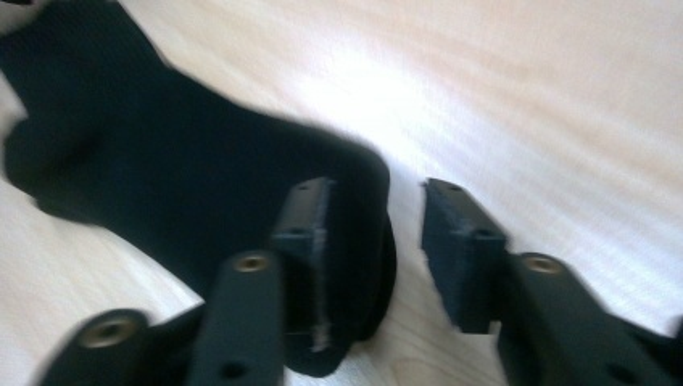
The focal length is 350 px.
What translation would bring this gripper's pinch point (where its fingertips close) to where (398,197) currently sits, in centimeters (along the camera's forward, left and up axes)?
(2.8, -1.5, 0.7)

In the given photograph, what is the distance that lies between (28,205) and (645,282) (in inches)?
10.78

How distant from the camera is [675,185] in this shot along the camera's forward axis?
127mm

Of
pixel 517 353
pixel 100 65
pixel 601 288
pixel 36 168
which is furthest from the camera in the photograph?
pixel 100 65

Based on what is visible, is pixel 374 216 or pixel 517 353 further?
pixel 374 216

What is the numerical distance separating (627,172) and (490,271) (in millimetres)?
100

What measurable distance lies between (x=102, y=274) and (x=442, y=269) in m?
0.153

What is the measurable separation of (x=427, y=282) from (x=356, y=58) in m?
0.114

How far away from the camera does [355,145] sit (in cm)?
15.6

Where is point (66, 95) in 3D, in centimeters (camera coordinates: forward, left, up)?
(19.9, 15.7, 5.7)

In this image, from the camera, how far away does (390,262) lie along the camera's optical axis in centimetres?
12.4

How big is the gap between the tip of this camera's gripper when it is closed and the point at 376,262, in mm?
18

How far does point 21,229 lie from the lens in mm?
175

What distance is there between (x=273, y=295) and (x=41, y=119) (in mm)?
213

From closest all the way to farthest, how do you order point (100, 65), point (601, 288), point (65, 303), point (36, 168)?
point (601, 288) → point (65, 303) → point (36, 168) → point (100, 65)

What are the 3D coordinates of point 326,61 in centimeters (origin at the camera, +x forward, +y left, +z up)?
(17.9, 0.7, 6.8)

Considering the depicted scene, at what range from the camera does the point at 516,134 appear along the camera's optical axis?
146 mm

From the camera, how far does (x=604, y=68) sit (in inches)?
5.86

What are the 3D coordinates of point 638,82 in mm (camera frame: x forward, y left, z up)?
(144, -124, 46)

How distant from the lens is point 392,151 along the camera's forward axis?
0.154m

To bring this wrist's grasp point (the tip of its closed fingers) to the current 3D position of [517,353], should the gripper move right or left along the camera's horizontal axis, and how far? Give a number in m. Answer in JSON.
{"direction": "right", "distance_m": 0.024}

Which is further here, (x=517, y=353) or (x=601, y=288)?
(x=601, y=288)

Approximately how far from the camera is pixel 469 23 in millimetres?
171

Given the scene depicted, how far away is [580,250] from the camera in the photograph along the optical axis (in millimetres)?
125

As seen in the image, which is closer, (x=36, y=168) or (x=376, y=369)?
(x=376, y=369)

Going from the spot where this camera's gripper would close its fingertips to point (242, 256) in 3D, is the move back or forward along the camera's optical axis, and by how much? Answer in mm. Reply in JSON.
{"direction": "back", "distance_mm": 39}
